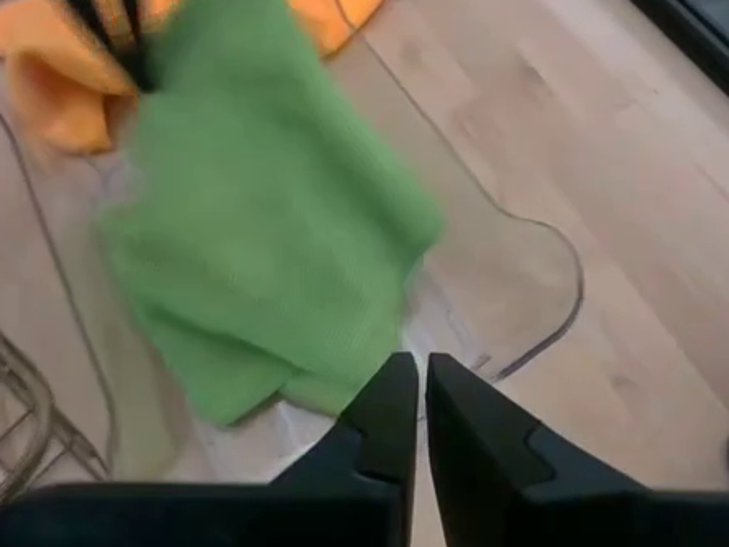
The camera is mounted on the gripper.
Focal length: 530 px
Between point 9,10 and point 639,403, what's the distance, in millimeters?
471 mm
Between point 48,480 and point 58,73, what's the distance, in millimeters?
232 mm
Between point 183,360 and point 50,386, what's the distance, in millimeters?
74 mm
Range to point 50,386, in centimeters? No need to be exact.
27 cm
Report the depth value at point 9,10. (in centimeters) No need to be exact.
37 cm
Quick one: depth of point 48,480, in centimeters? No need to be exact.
25 cm
